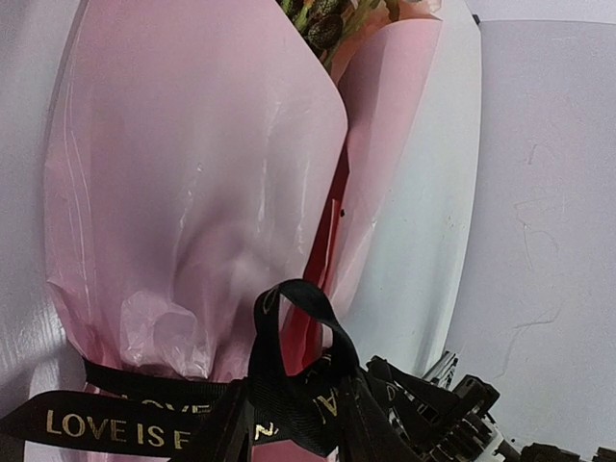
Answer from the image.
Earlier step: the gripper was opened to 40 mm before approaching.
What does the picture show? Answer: A bouquet in pink wrapping tied with a black ribbon with gold lettering lies on a pale surface, with dark gripper parts at the bottom edge.
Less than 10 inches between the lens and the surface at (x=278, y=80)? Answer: Yes.
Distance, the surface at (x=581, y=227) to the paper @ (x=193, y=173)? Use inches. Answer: 26.2
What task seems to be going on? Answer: The gripper seems to be handling the ribbon on a wrapped bouquet.
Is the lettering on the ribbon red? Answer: No, the lettering is gold.
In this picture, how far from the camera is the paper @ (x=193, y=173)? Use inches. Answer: 4.0
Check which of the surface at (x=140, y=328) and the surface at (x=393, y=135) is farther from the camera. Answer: surface at (x=393, y=135)
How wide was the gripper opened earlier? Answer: 40 mm
